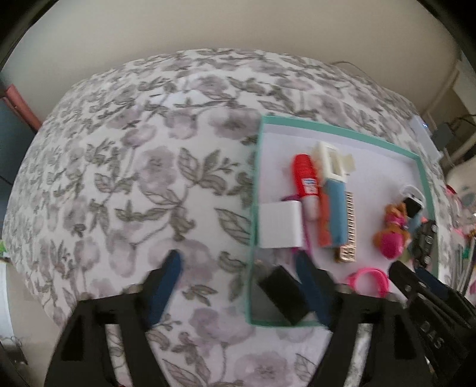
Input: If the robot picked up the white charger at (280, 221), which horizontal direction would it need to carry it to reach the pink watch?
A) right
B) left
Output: A)
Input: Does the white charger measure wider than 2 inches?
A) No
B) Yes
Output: A)
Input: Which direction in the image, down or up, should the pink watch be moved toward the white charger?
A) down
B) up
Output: B)
